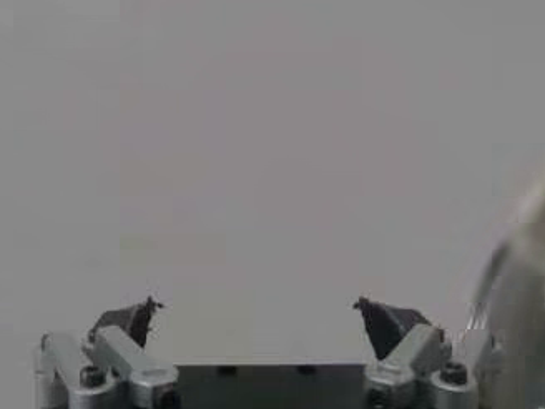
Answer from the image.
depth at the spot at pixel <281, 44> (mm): 475
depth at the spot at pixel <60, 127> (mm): 471
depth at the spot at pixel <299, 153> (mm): 475
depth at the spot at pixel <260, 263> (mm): 473
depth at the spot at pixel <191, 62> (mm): 473
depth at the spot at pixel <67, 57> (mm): 471
